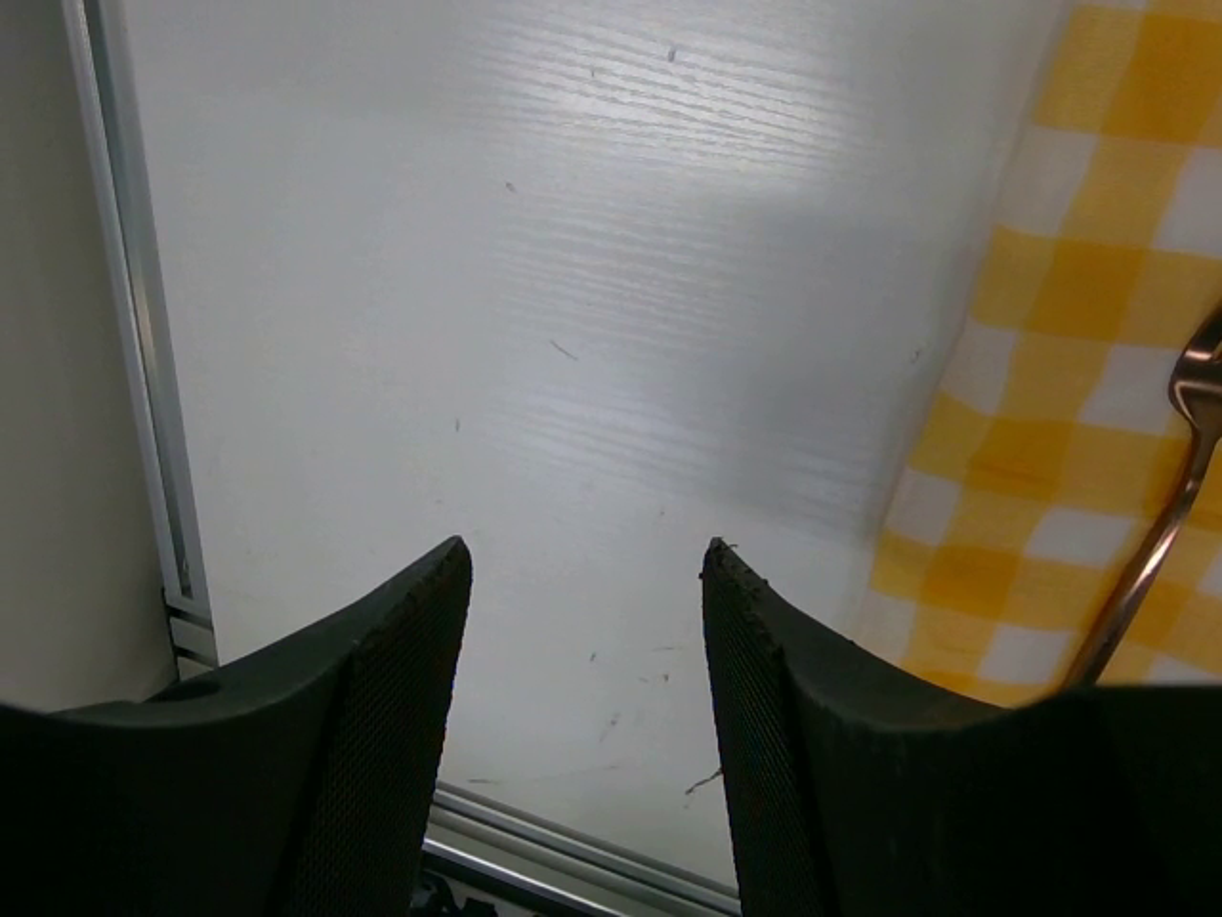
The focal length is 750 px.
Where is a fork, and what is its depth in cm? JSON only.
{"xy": [1194, 390], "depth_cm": 20.9}
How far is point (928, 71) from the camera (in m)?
0.199
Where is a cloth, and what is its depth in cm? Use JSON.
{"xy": [1037, 478], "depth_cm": 22.6}
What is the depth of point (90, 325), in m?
0.339
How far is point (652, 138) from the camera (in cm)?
22.7
